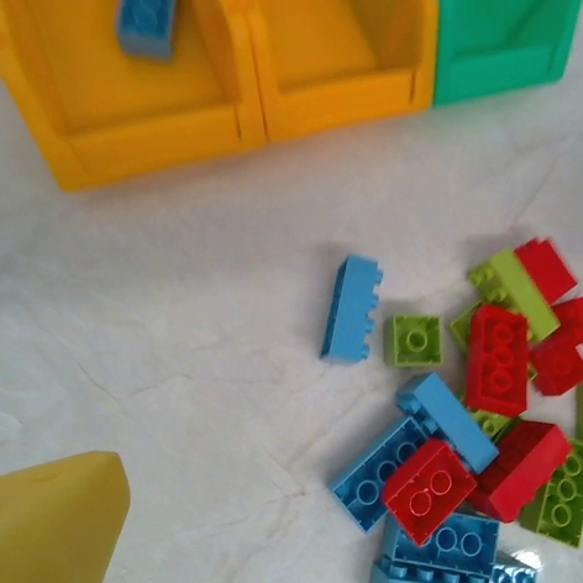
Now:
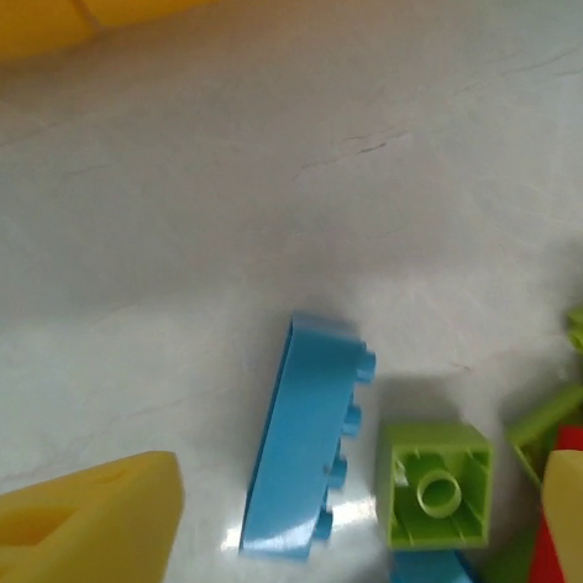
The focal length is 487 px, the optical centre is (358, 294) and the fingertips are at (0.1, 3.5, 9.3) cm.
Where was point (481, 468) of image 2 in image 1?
[435, 327]
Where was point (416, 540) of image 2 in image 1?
[409, 362]
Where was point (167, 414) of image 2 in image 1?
[279, 317]
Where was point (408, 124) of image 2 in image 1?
[383, 188]
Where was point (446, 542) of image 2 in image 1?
[423, 364]
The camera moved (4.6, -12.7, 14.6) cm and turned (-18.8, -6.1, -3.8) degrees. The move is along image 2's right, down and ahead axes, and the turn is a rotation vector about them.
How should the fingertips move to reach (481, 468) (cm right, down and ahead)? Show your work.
Same point in image 1: (435, 327)
Lens distortion: small
Without the rotation = (435, 327) rotated by (18.8, 6.1, 3.8) degrees = (496, 170)
Shift in y = 170 - 468 = -298 px
Pixels from centre = 170 - 294 = -124 px
Depth = (focal length * move down - pixels from centre * move ahead) / shift = (487 * (-12.7) - (-124) * 14.6) / (-298) = (-6184.9 - (-1810.4)) / (-298) = -4374.5 / (-298) = 14.7 cm
Right of the camera = (x - centre x) * depth / focal length = (481 - 358) * 14.7 / 487 = 3.7 cm
Down from the camera = (y - centre y) * depth / focal length = (468 - 294) * 14.7 / 487 = 5.3 cm
Offset = (right, down, depth) - fingertips = (3.7, 5.3, 14.7) - (0.1, 3.5, 9.3) = (3.6, 1.8, 5.4) cm
Would closing now pinch that exact spot? no
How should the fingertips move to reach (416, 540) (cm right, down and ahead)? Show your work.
Same point in image 1: (409, 362)
Lens distortion: small
Without the rotation = (409, 362) rotated by (18.8, 6.1, 3.8) degrees = (464, 206)
Shift in y = 206 - 540 = -334 px
Pixels from centre = 206 - 294 = -88 px
Depth = (focal length * move down - pixels from centre * move ahead) / shift = (487 * (-12.7) - (-88) * 14.6) / (-334) = (-6184.9 - (-1284.8)) / (-334) = -4900.1 / (-334) = 14.7 cm
Right of the camera = (x - centre x) * depth / focal length = (416 - 358) * 14.7 / 487 = 1.8 cm
Down from the camera = (y - centre y) * depth / focal length = (540 - 294) * 14.7 / 487 = 7.4 cm
Offset = (right, down, depth) - fingertips = (1.8, 7.4, 14.7) - (0.1, 3.5, 9.3) = (1.7, 3.9, 5.4) cm
Would closing now pinch that exact spot? no
